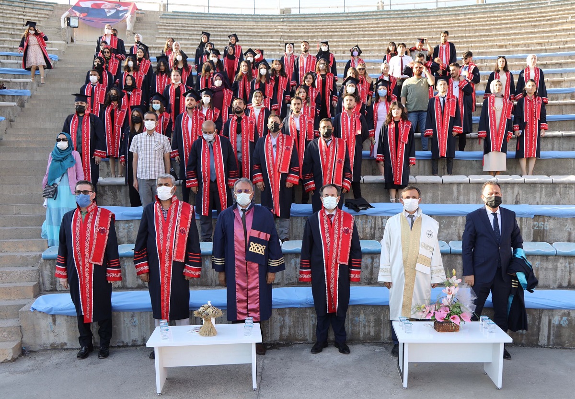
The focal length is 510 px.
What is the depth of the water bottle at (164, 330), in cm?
421.1
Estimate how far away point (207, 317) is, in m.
4.18
